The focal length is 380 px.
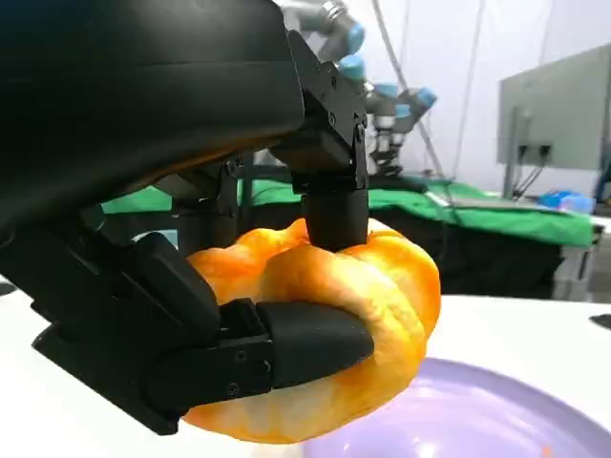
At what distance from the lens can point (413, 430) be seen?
0.259 meters

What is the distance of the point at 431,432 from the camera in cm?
25.8

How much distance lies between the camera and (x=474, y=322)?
471mm

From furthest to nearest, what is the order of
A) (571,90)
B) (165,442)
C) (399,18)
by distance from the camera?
(399,18), (571,90), (165,442)

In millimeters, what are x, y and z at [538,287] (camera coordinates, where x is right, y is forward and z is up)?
(545, 890, -137)

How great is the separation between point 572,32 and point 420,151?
3.593ft

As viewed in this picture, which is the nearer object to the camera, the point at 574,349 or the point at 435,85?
the point at 574,349

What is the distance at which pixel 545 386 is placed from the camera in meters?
0.339

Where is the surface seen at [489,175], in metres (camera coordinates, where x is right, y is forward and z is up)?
(1.065, 2.233, 0.332)

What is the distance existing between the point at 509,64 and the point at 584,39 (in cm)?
43.7

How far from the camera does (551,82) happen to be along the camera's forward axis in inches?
50.56

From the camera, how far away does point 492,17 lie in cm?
202.6

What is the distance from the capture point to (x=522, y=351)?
15.91 inches

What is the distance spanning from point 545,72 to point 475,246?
33.93 inches

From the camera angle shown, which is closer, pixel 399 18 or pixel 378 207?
pixel 378 207

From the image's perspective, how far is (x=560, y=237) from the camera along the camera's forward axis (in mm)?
840

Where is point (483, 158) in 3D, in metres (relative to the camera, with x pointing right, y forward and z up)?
(1.027, 2.224, 0.428)

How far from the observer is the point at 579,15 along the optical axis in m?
2.060

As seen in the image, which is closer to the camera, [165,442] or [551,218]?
[165,442]

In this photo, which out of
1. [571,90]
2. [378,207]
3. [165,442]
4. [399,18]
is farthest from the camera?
[399,18]

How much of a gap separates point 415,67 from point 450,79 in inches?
8.39

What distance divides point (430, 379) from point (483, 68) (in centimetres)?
225.4

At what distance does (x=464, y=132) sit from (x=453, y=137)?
0.069 meters
